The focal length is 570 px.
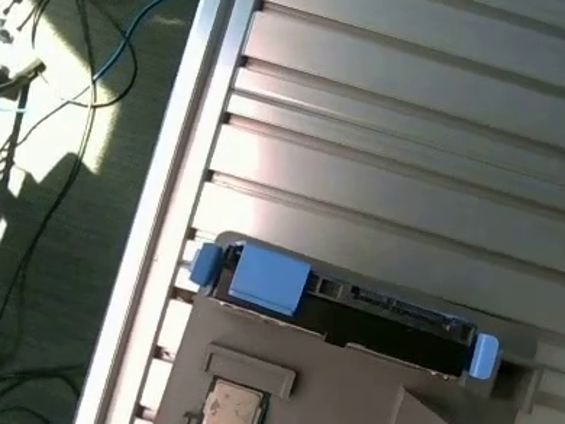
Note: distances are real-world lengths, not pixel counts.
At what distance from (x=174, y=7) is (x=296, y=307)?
1.196 m

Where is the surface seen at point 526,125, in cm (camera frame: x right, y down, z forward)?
(16.3, -5.8, 38.3)

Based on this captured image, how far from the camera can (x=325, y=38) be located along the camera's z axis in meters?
0.394

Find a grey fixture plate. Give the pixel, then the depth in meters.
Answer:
(348, 394), 0.353 meters

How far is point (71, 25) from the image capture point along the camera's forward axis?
1286 mm

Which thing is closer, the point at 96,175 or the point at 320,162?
the point at 320,162

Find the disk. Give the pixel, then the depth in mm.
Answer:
[341, 310], 215 mm

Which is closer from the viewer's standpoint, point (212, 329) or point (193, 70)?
point (212, 329)

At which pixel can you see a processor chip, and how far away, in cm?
(229, 411), 34.5 cm

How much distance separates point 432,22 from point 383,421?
0.874ft

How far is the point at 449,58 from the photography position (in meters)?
0.391

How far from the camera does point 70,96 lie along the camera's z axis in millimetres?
1272

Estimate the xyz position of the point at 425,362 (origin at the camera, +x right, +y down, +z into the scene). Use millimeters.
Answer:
(54, 57, 212)

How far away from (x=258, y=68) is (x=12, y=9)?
110.3cm

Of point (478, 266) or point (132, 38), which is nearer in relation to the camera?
point (478, 266)

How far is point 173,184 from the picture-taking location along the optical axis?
0.389 meters

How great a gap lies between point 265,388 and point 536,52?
11.26 inches

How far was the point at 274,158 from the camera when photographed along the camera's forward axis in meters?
0.384

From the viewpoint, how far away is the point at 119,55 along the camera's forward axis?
1.278 meters

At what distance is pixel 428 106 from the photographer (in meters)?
0.386
